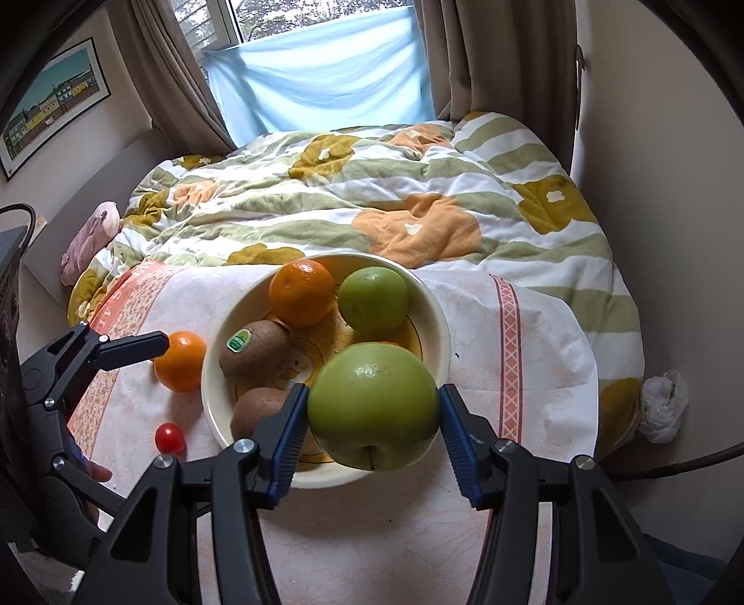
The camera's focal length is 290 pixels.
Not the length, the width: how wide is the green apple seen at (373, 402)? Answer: 1.9 inches
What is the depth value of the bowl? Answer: 8.4 inches
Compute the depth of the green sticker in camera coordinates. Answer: 8.1 inches
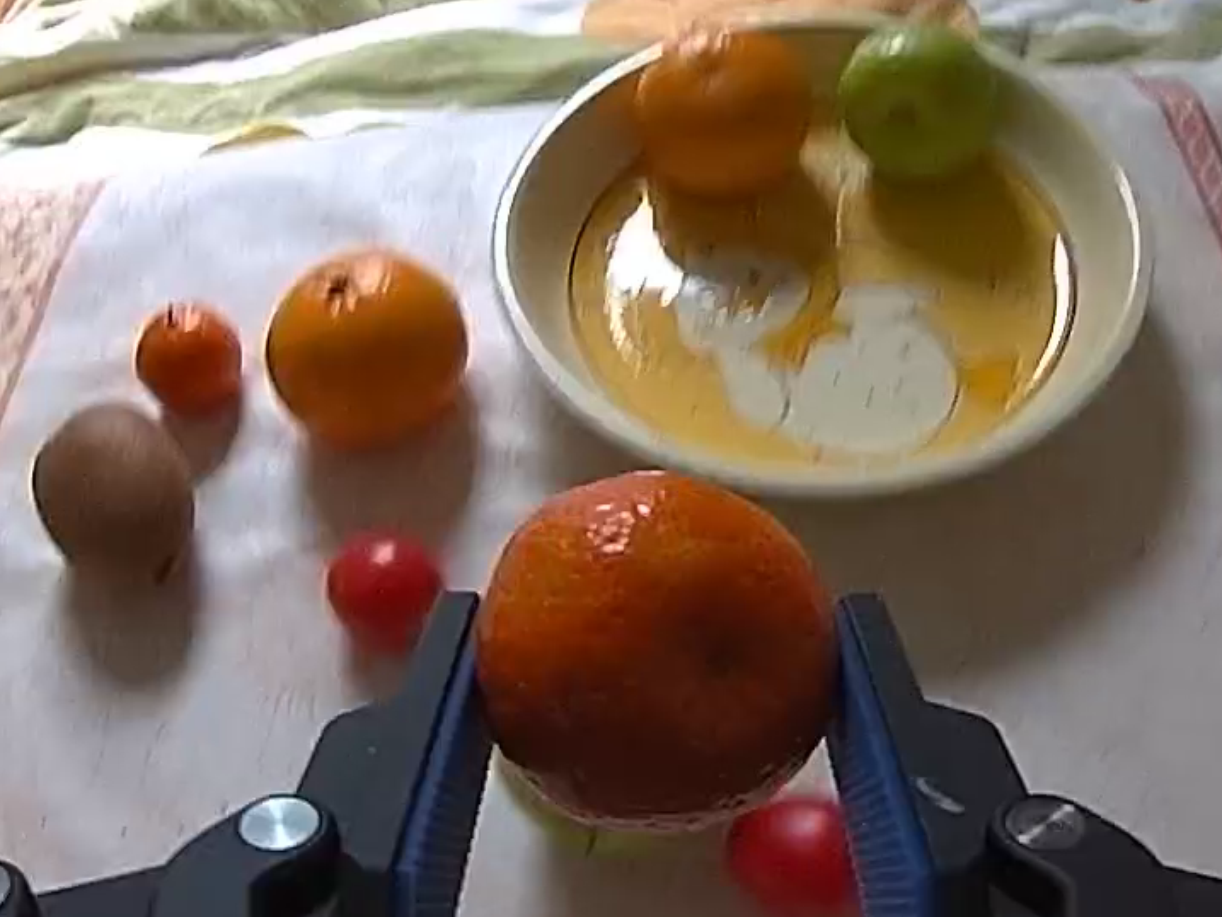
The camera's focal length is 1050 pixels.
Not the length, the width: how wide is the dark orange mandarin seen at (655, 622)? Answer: 1.4 inches
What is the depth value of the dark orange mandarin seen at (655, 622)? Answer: 3.8 inches
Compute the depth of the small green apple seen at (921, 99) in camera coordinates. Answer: 12.5 inches
